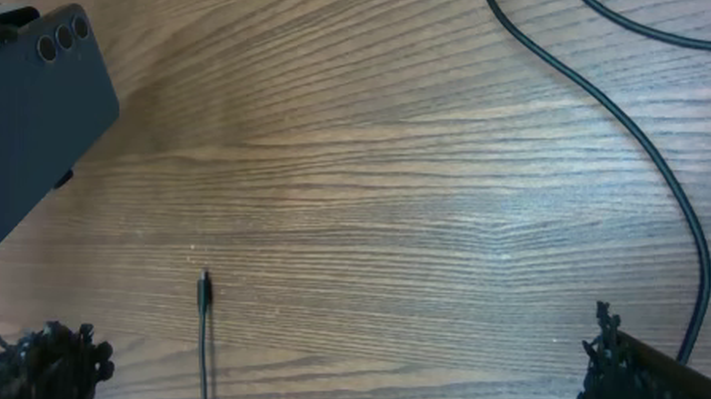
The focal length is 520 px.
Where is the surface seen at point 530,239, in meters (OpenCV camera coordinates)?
(0.106, 0.024, 0.317)

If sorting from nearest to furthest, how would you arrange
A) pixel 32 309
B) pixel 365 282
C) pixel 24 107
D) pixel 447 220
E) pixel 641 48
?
1. pixel 24 107
2. pixel 641 48
3. pixel 447 220
4. pixel 365 282
5. pixel 32 309

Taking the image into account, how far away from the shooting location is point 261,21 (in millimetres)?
412

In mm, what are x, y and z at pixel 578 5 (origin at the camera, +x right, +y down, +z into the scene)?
(134, -117, 306)

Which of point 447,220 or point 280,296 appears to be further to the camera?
point 280,296

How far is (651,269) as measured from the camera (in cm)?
28.8

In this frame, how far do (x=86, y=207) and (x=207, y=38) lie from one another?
212mm

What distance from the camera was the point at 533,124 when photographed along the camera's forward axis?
12.45 inches

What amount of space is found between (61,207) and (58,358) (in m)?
0.506

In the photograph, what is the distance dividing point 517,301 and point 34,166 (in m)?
0.280

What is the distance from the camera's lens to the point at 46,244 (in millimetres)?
531

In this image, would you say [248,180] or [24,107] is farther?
[248,180]

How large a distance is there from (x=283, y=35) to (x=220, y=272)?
19.9 cm

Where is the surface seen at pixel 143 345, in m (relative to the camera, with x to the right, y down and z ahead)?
(-0.188, 0.130, 0.462)

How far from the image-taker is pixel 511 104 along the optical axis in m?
0.323

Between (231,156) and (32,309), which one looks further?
(32,309)

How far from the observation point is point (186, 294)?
1.444 feet

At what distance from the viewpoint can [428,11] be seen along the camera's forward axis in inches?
13.68

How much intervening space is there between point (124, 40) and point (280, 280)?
0.287 metres

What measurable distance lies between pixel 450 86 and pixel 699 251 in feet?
0.553

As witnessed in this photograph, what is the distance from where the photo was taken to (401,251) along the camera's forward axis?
35.4cm

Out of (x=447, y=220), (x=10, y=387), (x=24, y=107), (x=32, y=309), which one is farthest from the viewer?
(x=32, y=309)

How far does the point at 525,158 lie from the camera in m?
0.318
